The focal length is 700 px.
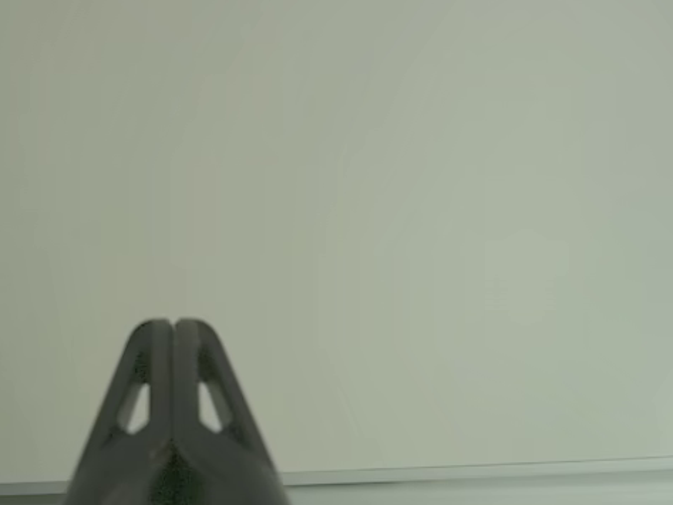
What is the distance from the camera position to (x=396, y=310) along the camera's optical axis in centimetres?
78.1

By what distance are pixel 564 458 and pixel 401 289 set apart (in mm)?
364

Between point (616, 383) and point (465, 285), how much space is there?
254 mm

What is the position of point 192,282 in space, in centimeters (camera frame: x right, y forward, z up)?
(-14.9, 71.4, -3.0)

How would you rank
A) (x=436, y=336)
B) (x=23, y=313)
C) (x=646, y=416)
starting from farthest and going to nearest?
1. (x=646, y=416)
2. (x=436, y=336)
3. (x=23, y=313)

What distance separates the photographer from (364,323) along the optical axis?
0.78 meters

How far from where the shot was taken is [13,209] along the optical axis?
633mm

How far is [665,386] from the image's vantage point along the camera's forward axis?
0.91m

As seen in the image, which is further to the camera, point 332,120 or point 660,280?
point 660,280

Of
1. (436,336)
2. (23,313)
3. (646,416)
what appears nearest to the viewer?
(23,313)

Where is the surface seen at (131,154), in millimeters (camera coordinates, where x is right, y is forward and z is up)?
(-188, 630, 92)

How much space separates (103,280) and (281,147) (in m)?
0.23

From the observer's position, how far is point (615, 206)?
76.0cm

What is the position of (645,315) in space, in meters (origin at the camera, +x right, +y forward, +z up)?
(0.330, 0.842, -0.070)

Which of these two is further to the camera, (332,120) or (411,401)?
(411,401)

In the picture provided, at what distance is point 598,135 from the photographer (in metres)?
0.71

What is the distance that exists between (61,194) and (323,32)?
279 millimetres

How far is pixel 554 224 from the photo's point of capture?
75.8 cm

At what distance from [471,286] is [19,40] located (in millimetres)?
509

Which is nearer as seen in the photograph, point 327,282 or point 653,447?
point 327,282

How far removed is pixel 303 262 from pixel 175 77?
0.23 meters

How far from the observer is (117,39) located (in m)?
0.58

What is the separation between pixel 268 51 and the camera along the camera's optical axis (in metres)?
0.61
